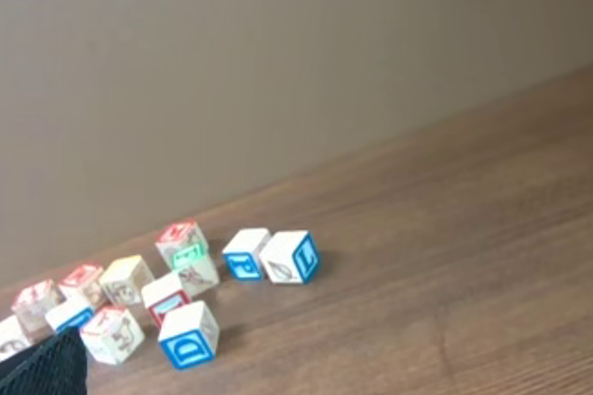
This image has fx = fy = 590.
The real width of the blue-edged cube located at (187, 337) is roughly 0.039 m.
